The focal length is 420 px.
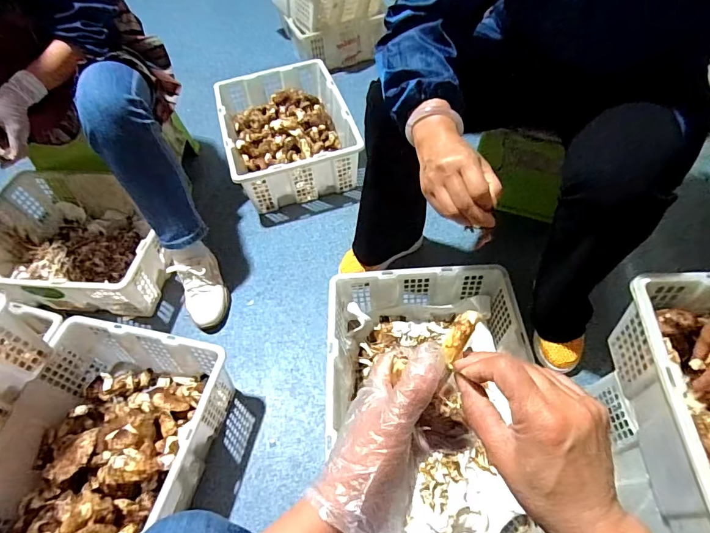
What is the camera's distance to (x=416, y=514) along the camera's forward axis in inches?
28.14

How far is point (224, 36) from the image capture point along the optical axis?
1.906 m

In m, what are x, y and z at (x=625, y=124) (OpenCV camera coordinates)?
(0.360, -0.188, 0.558)

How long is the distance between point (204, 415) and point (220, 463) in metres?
0.129

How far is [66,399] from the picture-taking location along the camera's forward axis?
0.856m

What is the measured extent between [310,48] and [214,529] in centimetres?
155.1

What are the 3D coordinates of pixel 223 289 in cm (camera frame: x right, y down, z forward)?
(-32.1, 5.6, 102.0)

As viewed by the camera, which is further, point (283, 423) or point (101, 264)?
point (101, 264)

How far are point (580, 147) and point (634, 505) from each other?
0.556 metres

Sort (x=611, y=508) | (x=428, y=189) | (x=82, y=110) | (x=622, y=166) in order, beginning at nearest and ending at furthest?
1. (x=611, y=508)
2. (x=428, y=189)
3. (x=622, y=166)
4. (x=82, y=110)

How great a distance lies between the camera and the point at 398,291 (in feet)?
2.916

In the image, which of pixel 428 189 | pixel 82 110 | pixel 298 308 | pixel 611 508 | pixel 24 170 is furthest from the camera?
pixel 24 170

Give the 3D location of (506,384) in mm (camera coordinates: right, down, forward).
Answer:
(102, 79, 282)

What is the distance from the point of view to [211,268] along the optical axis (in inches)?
40.42

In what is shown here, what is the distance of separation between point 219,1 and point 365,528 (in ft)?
8.366

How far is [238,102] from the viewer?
1.356 meters

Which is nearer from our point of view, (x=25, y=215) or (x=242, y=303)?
(x=242, y=303)

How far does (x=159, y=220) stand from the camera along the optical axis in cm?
90.4

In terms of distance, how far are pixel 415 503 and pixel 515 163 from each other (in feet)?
2.349

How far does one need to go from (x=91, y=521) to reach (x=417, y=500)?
1.771 feet

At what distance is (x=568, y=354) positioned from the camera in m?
0.838

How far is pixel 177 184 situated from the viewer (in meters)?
0.875

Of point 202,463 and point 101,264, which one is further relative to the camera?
point 101,264
